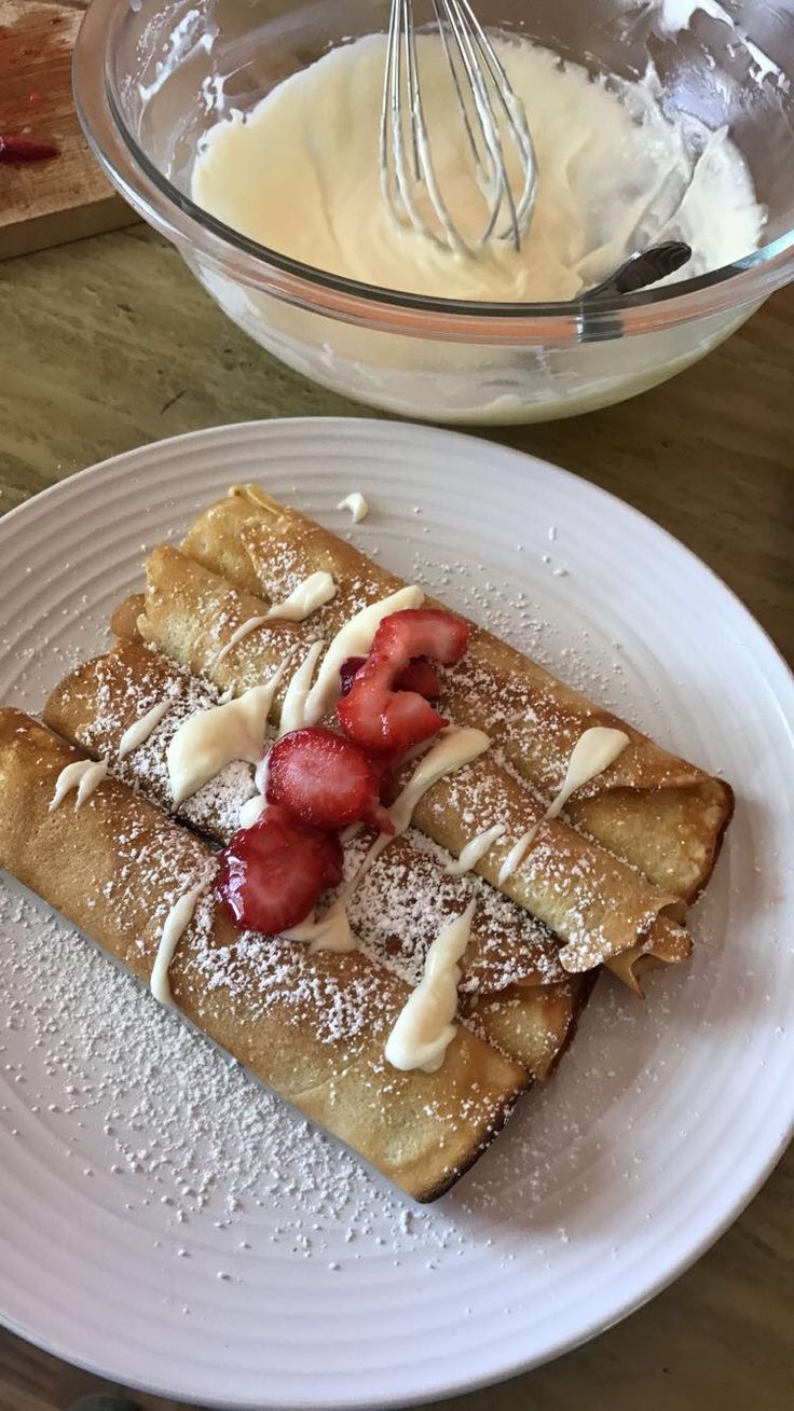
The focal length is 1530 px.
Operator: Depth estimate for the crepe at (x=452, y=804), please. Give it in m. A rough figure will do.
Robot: 0.39 metres.
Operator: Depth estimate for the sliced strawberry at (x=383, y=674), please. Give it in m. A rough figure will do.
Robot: 0.38 metres.
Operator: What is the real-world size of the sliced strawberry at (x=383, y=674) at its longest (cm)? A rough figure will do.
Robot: 4 centimetres.
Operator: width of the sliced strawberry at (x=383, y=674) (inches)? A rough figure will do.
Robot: 1 inch.
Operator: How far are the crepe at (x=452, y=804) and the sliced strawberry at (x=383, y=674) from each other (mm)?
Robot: 37 millimetres.
